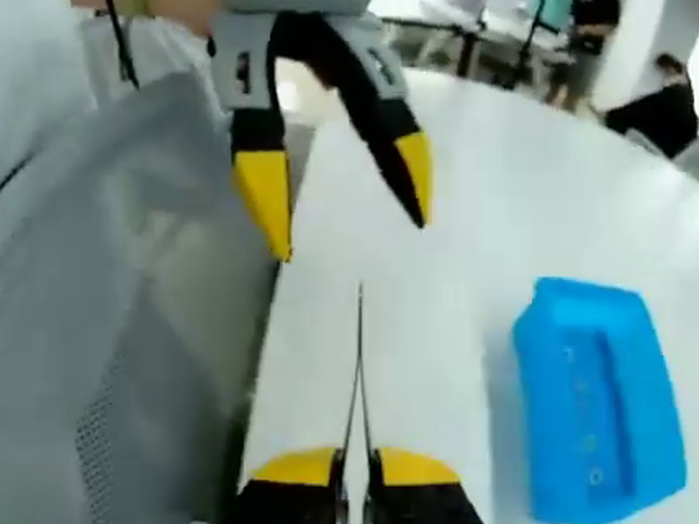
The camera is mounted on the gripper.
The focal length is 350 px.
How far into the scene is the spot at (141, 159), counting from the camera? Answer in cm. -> approximately 18.0 cm
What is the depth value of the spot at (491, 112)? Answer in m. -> approximately 0.536 m
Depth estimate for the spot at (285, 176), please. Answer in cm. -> approximately 14.0 cm
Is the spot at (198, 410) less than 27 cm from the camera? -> yes
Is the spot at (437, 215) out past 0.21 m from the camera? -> yes
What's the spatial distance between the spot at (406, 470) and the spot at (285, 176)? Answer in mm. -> approximately 117 mm
